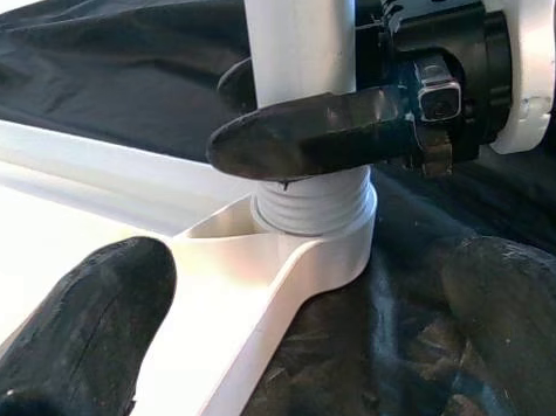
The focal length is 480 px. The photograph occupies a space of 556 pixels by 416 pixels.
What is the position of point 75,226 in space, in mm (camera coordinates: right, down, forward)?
(-107, 9, 252)

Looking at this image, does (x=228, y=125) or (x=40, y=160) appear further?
(x=40, y=160)

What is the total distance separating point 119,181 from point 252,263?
101mm

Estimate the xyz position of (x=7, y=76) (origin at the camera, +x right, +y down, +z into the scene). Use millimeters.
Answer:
(-232, -113, 410)

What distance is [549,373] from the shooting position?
71 millimetres

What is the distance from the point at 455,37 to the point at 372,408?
126 mm

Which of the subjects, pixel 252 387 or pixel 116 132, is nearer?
pixel 252 387

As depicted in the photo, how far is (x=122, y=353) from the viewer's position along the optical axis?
7.5 centimetres

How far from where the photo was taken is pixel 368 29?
0.17 meters

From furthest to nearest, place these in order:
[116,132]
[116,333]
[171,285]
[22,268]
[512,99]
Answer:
[116,132], [22,268], [512,99], [171,285], [116,333]

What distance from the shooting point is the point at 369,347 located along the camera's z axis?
188 millimetres

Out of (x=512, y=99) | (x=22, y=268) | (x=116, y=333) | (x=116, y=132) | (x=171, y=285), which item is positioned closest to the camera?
(x=116, y=333)

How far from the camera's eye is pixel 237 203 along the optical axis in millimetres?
214

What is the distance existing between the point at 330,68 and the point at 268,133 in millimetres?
32

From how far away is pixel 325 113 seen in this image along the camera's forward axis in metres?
0.15

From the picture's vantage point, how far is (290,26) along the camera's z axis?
153mm

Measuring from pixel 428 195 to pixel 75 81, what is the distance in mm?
297

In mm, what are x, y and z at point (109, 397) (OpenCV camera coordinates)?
(-25, 28, 70)

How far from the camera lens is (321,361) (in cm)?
18.5

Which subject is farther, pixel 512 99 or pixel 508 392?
pixel 512 99

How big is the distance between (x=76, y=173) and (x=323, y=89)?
0.17 metres

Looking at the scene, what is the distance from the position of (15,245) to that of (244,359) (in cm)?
15.2

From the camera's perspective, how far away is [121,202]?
0.26m
